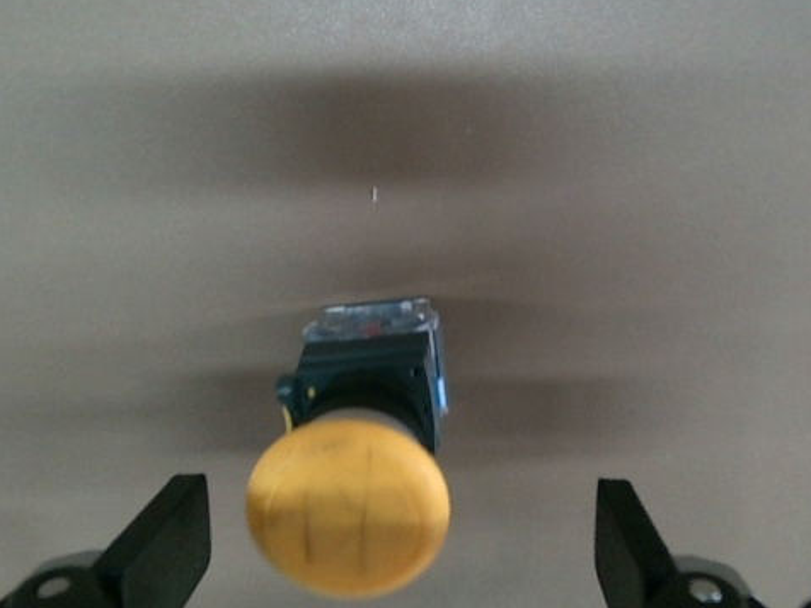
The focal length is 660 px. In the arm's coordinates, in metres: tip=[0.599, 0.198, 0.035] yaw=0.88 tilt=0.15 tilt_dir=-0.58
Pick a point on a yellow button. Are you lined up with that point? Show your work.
Yellow button: pixel (348, 496)
Spot straight below the gripper: (413, 415)
Offset right in the image ≈ -0.008 m
Offset up in the image ≈ 0.028 m (measured parallel to the ground, though from here the point appears below the landing spot)
Image right, in the arm's axes = (cos(yaw), sin(yaw)) = (cos(0.88), sin(0.88)) = (0.637, 0.771)
Image up, in the arm's axes = (-sin(yaw), cos(yaw)) = (-0.771, 0.637)
Move = offset right × image right + offset up × image up = -0.008 × (0.637, 0.771) + 0.028 × (-0.771, 0.637) = (-0.027, 0.012) m
Target = tip + move = (0.599, 0.198) + (-0.027, 0.012) = (0.572, 0.210) m
Length of the move = √((-0.027)² + 0.012²) = 0.030 m
Lined up (within 0.02 m)? 0.030 ≥ 0.02, so no
